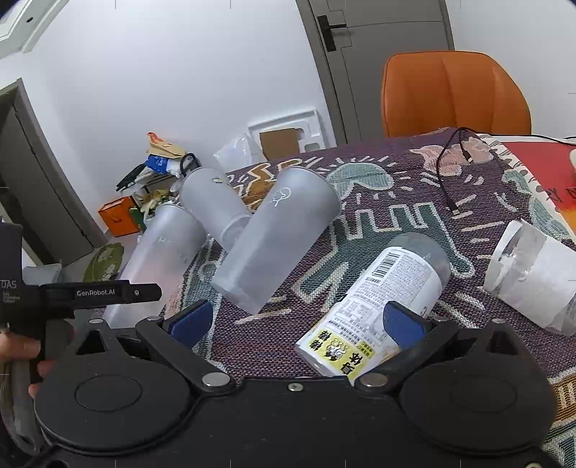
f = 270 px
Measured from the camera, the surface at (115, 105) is 151.3 cm away.
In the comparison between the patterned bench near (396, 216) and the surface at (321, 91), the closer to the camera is the patterned bench near (396, 216).
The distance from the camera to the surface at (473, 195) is 29.0 cm.
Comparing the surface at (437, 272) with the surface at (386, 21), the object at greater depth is the surface at (386, 21).
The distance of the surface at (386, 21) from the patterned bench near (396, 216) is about 150.7 cm.
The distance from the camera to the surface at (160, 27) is 116.8 cm.
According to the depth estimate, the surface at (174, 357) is 6.4 cm from the camera.
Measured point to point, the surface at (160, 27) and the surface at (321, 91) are 118.1 cm apart.
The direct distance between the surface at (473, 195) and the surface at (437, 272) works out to 19.0 cm.
